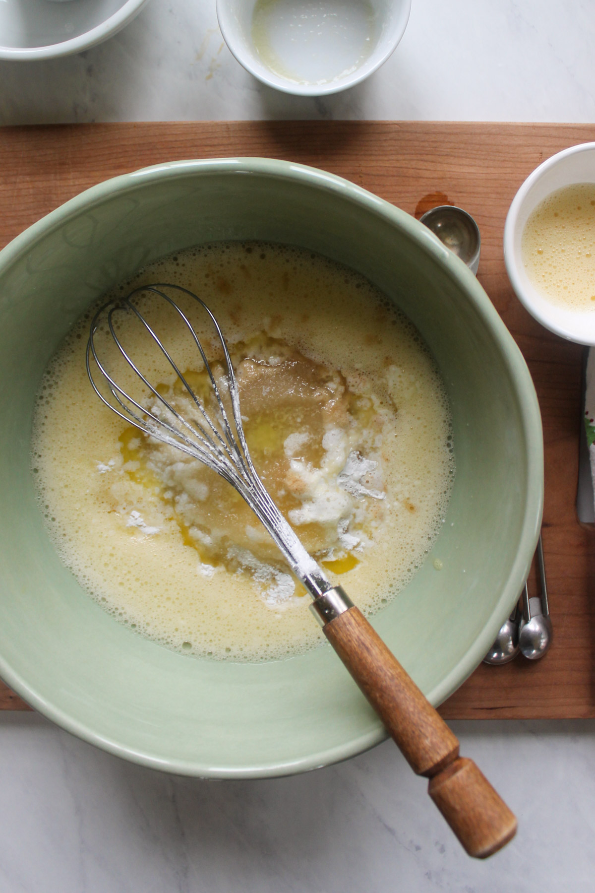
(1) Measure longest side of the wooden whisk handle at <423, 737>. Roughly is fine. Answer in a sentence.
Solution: My estimate is 11 cm.
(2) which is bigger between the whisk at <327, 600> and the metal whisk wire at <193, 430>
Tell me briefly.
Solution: The whisk, at its longest.
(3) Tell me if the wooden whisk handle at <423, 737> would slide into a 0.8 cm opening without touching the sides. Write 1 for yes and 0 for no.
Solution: 0
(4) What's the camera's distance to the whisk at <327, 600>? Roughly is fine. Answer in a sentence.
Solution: The depth is 35 cm.
